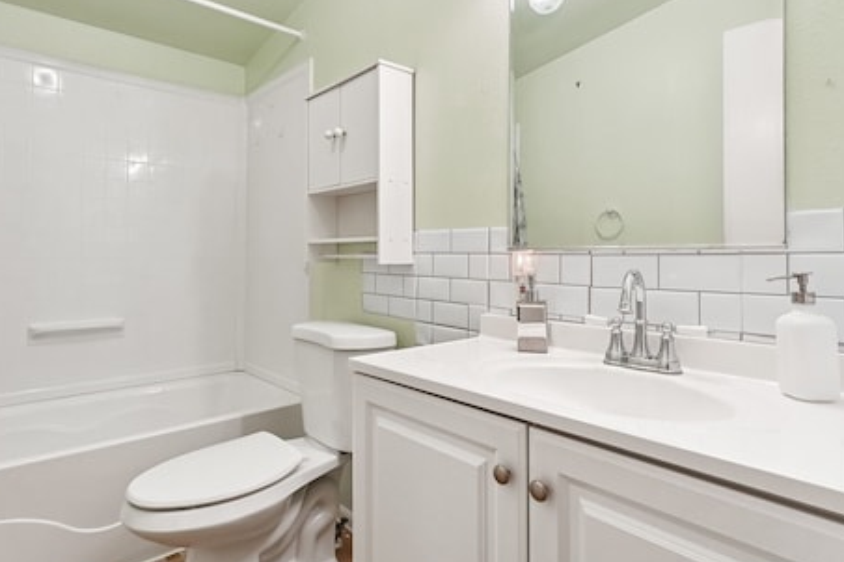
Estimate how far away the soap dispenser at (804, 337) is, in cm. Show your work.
Edge pixels: (803, 272), (810, 402)
Physical size: about 20.2 cm
Size in pixels = sqrt((810 - 803)^2 + (402 - 272)^2) = 130 px
Focal length: about 480 px
Distance = focal length * physical size / size in pixels = 480 * 20.2 / 130 = 74.6 cm
